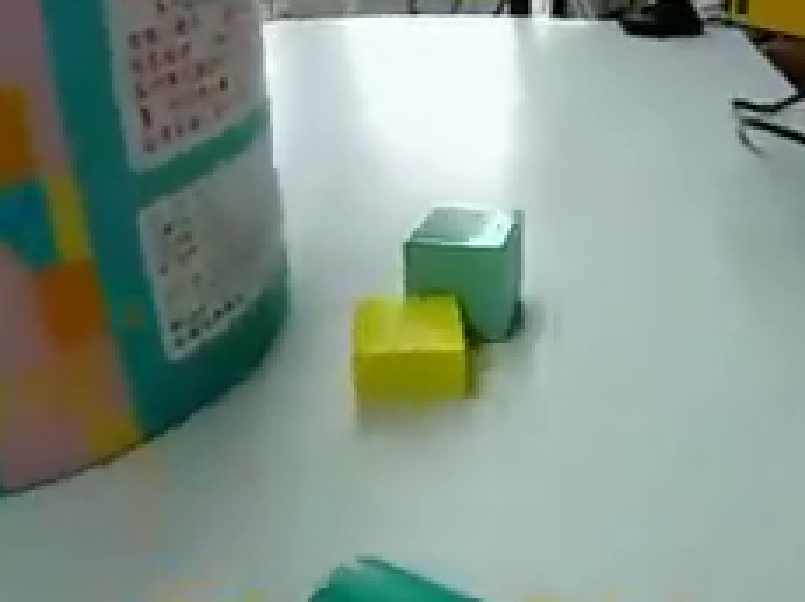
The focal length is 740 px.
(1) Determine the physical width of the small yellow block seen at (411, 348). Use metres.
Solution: Probably around 0.029 metres.
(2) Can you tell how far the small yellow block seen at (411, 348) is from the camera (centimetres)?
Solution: Depth: 18.4 centimetres.
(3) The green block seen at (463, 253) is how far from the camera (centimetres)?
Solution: Estimated at 20.2 centimetres.
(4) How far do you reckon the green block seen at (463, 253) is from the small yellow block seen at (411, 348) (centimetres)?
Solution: About 3.4 centimetres.
